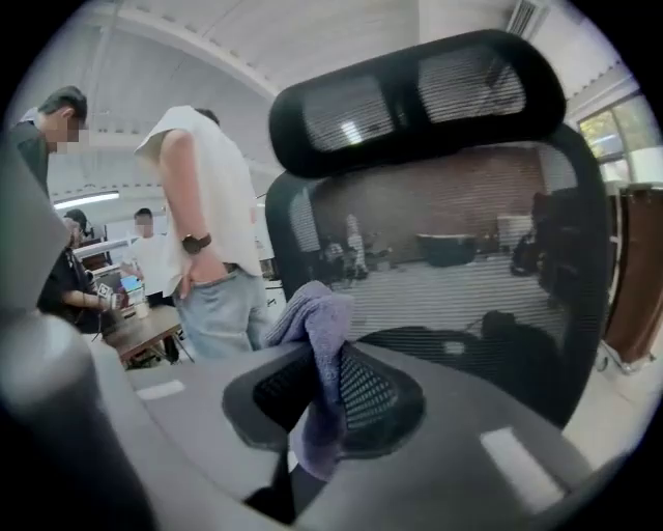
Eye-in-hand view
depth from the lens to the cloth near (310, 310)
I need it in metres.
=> Seen from the camera, the cloth near (310, 310) lies at a depth of 0.089 metres.
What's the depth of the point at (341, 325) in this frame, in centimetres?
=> The point at (341, 325) appears at a camera distance of 9.3 centimetres.
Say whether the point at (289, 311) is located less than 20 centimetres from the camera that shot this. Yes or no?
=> yes
